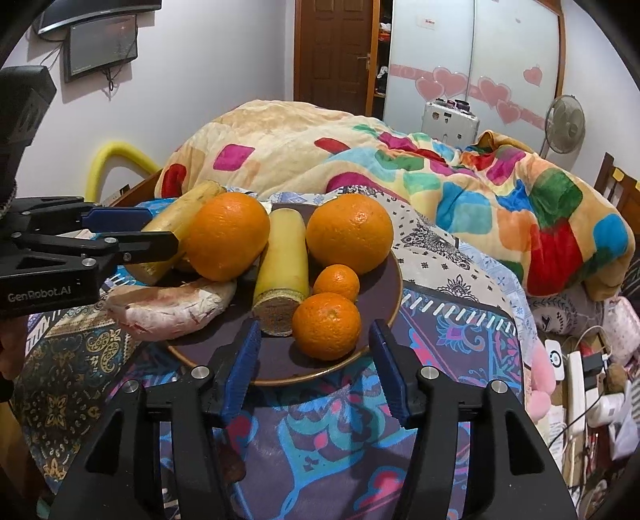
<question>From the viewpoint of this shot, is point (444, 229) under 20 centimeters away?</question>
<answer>no</answer>
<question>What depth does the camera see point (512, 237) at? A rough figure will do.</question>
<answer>34 centimeters</answer>
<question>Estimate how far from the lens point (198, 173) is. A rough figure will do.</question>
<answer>56 centimeters</answer>
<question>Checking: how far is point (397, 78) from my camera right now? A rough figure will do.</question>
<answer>136 centimeters</answer>
